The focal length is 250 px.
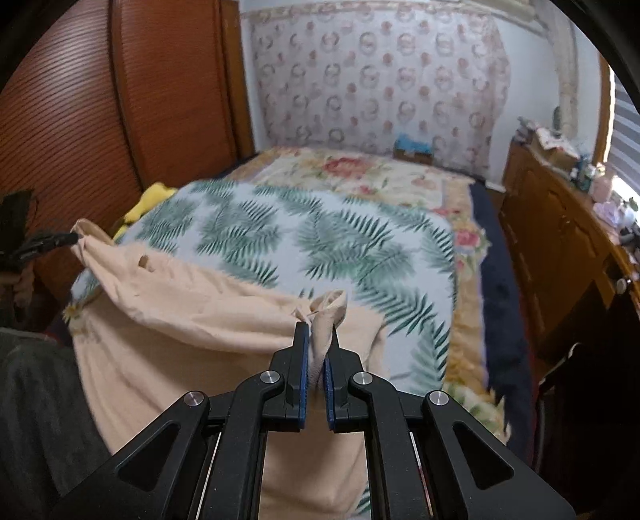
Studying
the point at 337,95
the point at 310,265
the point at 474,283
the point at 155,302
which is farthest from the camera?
the point at 337,95

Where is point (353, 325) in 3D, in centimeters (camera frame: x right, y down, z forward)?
(2.6, 3.8, 15.4)

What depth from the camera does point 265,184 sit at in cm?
117.1

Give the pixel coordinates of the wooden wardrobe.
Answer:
[100,120]

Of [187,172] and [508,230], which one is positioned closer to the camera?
[187,172]

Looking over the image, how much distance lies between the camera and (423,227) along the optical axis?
39.3cm

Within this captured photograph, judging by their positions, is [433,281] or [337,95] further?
[337,95]

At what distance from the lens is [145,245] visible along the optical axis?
42.0 cm

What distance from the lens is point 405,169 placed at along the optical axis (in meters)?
1.29

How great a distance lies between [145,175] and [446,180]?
60.97 inches

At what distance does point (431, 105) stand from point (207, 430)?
2.21 metres

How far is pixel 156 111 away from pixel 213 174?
549mm

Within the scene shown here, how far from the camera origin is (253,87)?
1881mm

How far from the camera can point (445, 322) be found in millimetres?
256

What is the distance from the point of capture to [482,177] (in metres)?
1.67

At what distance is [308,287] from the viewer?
1.031 feet

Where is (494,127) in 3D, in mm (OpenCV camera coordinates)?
(1482, -1133, 1367)

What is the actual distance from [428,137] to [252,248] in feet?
6.48
